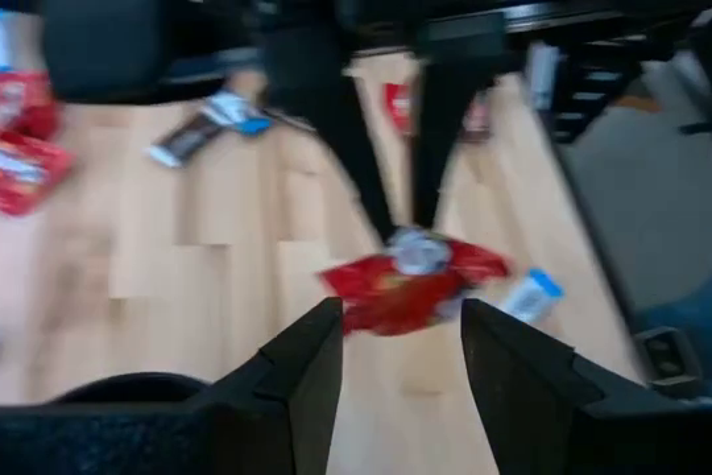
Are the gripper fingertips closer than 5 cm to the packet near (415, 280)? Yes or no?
yes

